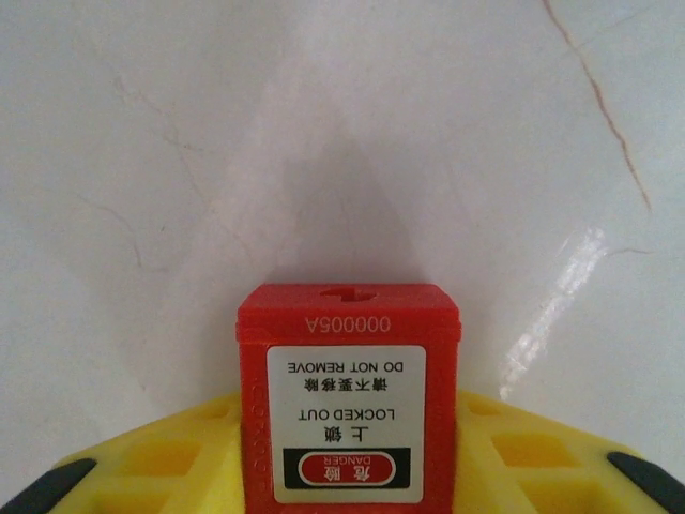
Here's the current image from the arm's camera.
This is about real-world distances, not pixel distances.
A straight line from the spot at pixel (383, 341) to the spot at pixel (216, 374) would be 4.3 cm long.
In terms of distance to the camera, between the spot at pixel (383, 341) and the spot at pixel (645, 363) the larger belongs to the spot at pixel (645, 363).
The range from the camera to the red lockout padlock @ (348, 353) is 7.2 cm.
